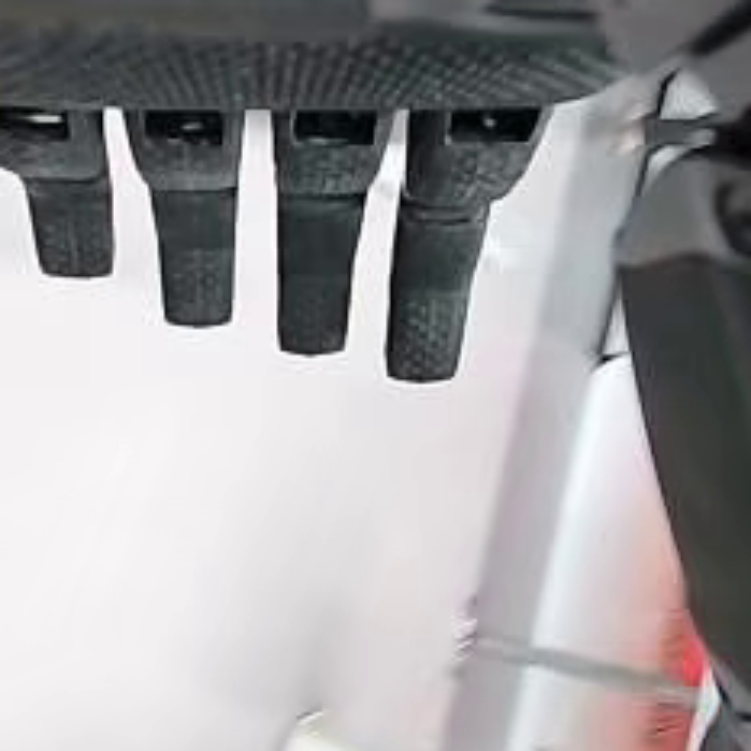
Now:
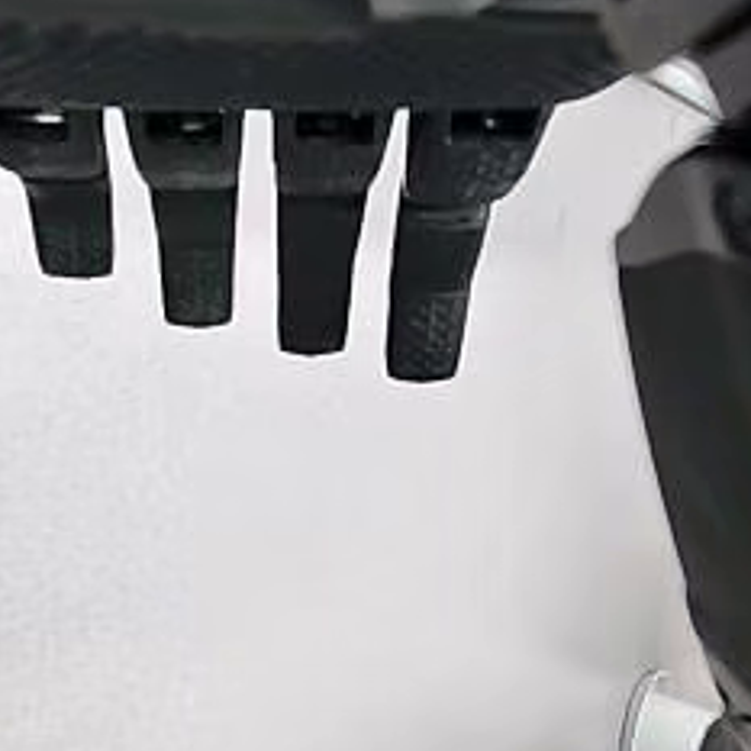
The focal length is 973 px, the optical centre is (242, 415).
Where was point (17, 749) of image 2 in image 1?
out of view
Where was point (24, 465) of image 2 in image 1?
out of view
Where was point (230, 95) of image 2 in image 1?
on the gripper
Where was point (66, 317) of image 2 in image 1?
out of view
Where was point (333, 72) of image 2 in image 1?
on the gripper
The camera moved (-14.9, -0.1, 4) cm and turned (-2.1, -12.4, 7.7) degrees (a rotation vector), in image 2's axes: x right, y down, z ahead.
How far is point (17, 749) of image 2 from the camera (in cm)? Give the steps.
In image 1: out of view, so can't triangulate
Depth ~ 69.2 cm
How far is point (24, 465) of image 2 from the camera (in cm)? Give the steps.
In image 1: out of view, so can't triangulate
Depth ~ 66.7 cm
